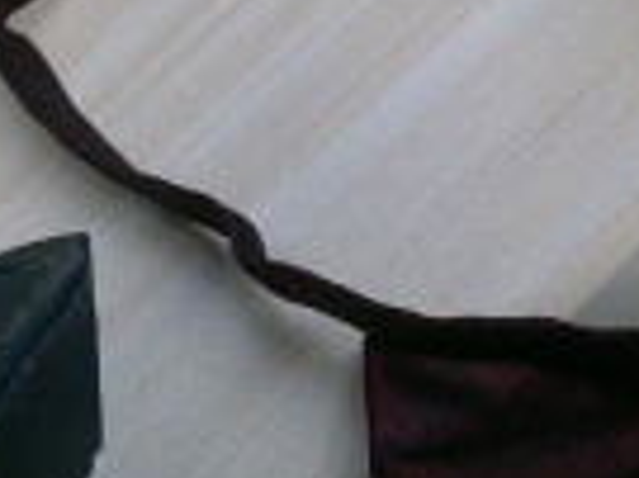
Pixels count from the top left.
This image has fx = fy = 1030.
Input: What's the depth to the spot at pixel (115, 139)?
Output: 6.7 inches
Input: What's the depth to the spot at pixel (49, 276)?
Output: 3.7 inches
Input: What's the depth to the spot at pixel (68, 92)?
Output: 6.9 inches
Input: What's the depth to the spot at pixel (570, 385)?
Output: 5.6 inches
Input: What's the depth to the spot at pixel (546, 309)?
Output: 6.1 inches
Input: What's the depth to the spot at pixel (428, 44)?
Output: 7.0 inches
